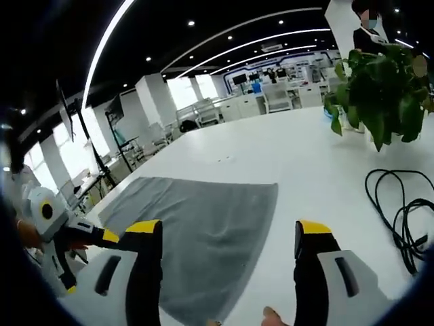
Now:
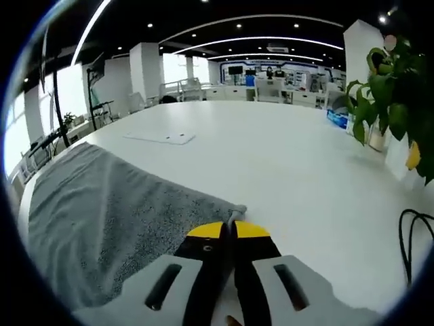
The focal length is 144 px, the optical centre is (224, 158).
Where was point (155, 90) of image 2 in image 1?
[171, 117]
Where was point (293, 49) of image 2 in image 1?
[286, 44]
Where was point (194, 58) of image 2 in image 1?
[197, 76]
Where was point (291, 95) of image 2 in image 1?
[297, 91]
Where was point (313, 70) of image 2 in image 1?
[311, 57]
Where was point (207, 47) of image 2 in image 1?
[207, 64]
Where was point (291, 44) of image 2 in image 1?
[283, 39]
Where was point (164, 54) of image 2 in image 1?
[168, 81]
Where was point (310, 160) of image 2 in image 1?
[306, 156]
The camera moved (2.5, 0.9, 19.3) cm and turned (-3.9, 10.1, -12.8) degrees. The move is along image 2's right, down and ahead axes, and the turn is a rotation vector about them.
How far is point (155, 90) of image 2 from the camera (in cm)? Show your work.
Match in image 1: (171, 117)
Lens distortion: too large to triangulate
Estimated depth ≈ 376.8 cm
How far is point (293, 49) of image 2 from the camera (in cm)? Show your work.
Match in image 1: (286, 44)
Lens distortion: too large to triangulate
Estimated depth ≈ 429.9 cm
